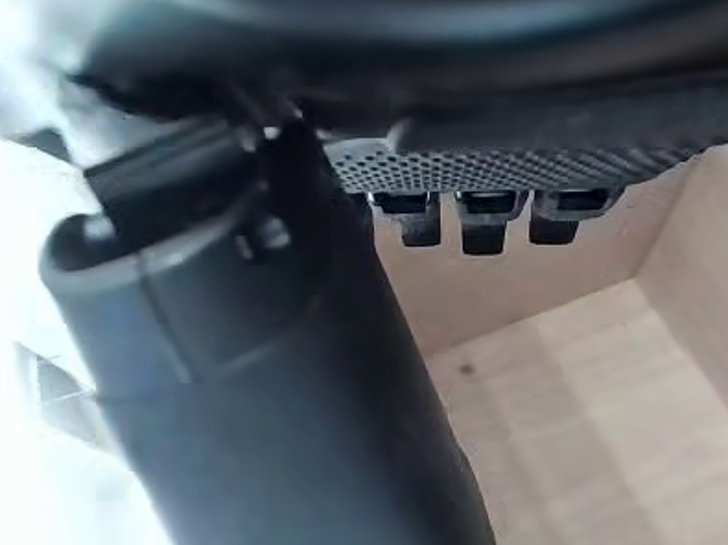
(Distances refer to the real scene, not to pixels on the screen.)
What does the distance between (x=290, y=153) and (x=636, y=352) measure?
0.565 metres

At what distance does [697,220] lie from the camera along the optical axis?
49.1cm

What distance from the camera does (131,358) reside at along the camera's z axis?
5.3cm

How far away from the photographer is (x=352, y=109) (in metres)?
0.060

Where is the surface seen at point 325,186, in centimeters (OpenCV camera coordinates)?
(-0.4, -0.9, 6.1)

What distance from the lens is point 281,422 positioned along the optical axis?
5.7 centimetres

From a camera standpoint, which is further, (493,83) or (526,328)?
(526,328)

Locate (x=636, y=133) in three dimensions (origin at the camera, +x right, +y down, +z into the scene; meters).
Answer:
(0.031, -0.016, 0.062)

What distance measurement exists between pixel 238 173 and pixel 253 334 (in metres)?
0.015

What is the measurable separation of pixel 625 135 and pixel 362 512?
5.2 centimetres

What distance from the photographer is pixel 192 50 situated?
0.164 feet

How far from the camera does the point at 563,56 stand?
52 millimetres

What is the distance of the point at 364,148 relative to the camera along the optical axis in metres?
0.080

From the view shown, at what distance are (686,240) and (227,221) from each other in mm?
563

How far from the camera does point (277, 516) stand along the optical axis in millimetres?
60

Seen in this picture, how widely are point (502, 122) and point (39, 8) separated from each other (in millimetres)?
44

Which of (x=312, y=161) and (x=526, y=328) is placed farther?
(x=526, y=328)

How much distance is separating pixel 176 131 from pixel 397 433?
37mm

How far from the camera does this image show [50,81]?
5.3cm

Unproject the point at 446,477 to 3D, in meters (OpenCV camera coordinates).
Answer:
(0.010, 0.024, 0.064)

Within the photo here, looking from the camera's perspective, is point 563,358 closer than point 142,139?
No
